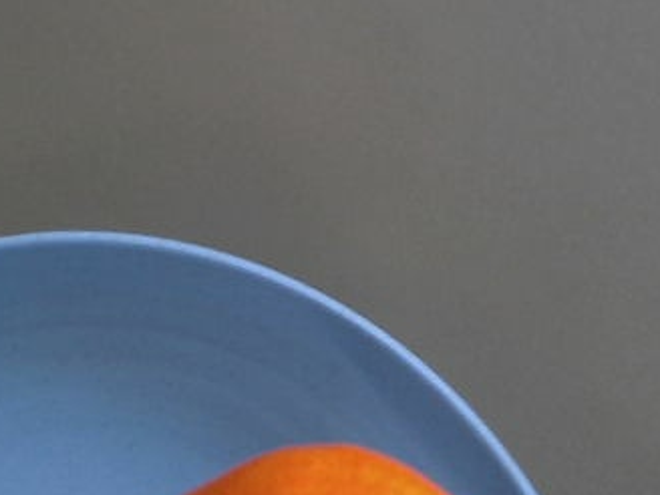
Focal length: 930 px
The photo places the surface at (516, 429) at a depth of 229 mm.
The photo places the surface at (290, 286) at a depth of 205 mm.
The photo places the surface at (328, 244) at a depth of 228 mm.
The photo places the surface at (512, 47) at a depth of 236 mm.
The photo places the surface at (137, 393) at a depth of 218 mm.
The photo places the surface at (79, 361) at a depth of 217 mm.
